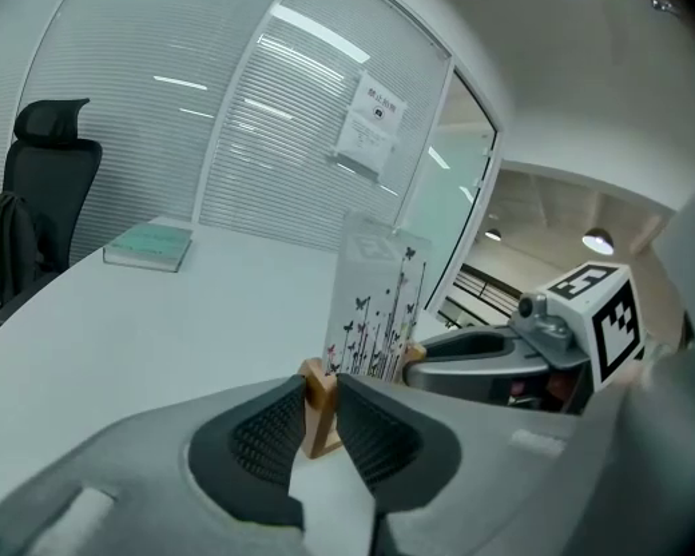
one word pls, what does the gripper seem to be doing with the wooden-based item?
Holding

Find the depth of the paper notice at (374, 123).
The photo places the paper notice at (374, 123) at a depth of 93.5 cm.

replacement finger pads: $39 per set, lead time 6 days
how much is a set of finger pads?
$39

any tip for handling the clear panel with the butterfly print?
Grip it gently by its wooden base so the clear panel doesn't get scratched or cracked.

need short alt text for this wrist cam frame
Grippers at a white office table

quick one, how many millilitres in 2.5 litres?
2500 mL

